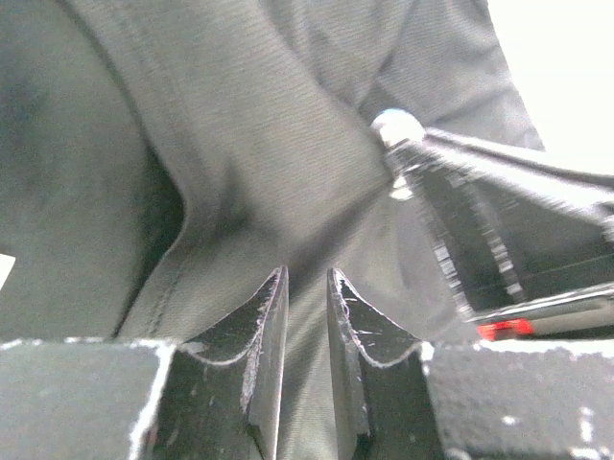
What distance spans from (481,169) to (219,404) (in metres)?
0.137

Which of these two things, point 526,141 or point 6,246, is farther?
point 526,141

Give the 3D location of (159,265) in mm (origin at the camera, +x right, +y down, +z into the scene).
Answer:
(-54, 12, 133)

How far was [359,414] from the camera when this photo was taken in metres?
0.067

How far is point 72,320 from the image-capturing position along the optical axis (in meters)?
0.114

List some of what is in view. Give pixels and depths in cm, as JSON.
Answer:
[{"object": "garment", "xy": [240, 144], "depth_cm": 14.4}]

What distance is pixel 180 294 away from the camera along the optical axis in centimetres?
14.0

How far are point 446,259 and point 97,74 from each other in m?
0.150

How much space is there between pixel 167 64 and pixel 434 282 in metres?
0.231

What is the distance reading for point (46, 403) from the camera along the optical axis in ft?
0.102

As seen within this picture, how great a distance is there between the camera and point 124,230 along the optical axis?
12.0 cm

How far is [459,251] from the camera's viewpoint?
166mm

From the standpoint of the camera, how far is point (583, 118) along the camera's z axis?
1.605ft

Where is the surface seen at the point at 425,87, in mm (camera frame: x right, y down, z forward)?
(66, -84, 214)

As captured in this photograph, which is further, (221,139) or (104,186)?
(221,139)

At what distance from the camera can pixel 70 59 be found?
3.82 inches

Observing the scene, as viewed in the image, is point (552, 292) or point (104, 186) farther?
point (552, 292)

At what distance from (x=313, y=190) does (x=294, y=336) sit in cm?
7.7
